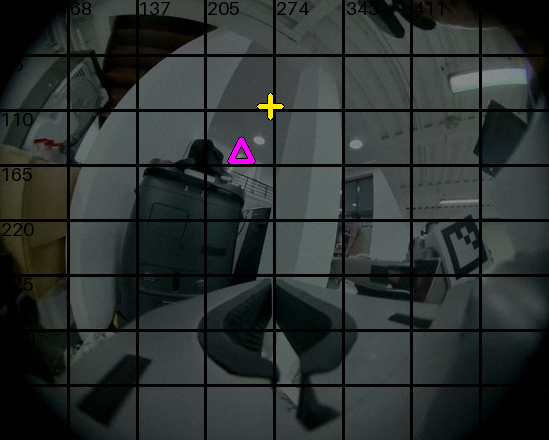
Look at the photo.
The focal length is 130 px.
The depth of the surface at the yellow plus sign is 11 ft.
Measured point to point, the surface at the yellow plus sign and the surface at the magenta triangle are 9 ft apart.
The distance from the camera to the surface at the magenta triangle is 19 ft.
